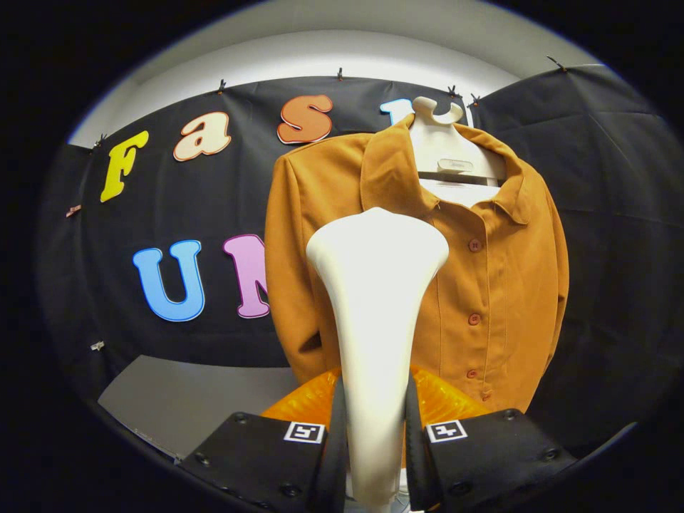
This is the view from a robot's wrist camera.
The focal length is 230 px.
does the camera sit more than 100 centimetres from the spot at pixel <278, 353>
No.
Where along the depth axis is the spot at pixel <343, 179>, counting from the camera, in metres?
~0.227 metres.
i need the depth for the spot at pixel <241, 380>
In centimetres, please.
~35.3 centimetres.
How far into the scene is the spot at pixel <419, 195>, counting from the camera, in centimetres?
~20.4 centimetres.
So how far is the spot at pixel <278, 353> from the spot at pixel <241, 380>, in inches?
~16.8 inches.
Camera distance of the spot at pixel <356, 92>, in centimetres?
~74.5 centimetres.
